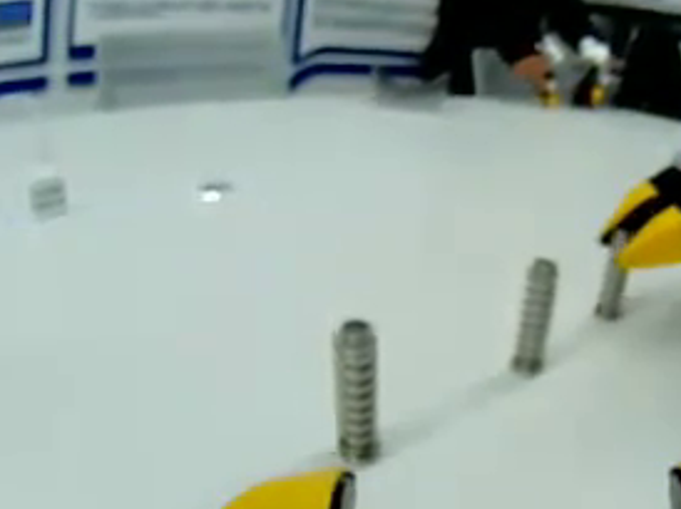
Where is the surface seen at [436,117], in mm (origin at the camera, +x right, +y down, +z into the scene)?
(180, -267, 994)

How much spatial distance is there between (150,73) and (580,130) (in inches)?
35.31

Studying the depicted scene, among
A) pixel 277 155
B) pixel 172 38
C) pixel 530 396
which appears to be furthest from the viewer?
pixel 172 38

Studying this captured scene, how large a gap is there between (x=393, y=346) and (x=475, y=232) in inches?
7.37

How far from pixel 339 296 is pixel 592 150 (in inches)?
26.46

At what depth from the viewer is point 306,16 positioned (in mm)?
2202

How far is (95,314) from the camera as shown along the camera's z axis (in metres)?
0.29

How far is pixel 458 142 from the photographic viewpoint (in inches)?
30.24

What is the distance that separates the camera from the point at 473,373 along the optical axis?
0.811 ft

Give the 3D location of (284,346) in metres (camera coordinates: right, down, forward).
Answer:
(-0.030, 0.047, 0.270)

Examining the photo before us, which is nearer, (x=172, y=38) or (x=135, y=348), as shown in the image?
(x=135, y=348)

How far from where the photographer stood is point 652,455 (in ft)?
0.60

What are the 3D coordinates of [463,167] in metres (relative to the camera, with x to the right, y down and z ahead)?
(0.149, -0.107, 0.627)

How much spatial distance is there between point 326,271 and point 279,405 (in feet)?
0.44

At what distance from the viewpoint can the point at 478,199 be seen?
0.50 meters

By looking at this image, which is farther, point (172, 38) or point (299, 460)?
point (172, 38)

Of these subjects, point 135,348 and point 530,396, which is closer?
point 530,396

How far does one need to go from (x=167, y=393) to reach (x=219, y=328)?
5.8 cm

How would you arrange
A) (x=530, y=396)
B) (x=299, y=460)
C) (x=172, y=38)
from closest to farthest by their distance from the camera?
(x=299, y=460)
(x=530, y=396)
(x=172, y=38)

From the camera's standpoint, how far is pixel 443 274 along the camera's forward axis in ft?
1.15

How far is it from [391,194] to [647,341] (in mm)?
297

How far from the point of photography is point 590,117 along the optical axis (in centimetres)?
123.0

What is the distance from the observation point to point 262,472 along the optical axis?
190 mm
